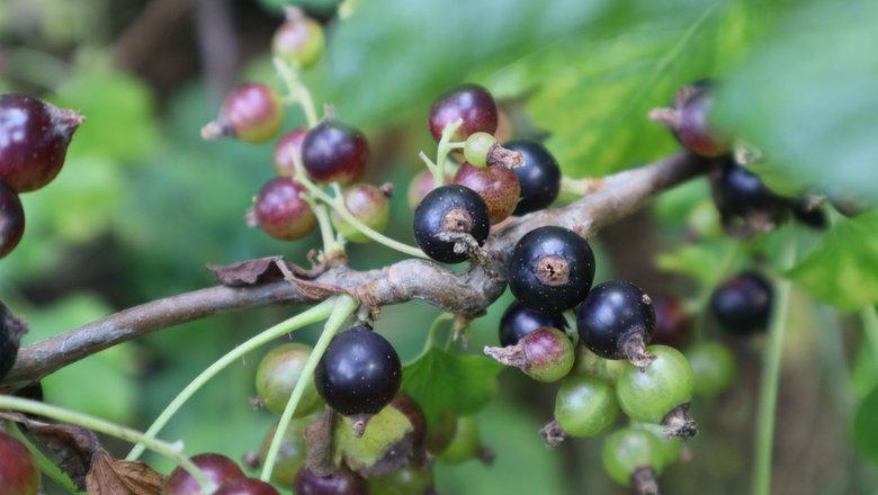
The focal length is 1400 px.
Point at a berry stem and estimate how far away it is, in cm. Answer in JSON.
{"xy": [230, 360], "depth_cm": 15.6}
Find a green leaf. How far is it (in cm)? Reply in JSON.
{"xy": [450, 383], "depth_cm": 18.4}
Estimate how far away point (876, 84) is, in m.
0.116
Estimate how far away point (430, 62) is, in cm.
13.4
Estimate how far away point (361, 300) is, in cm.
16.0
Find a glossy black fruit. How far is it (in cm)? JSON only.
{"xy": [358, 372], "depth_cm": 15.2}
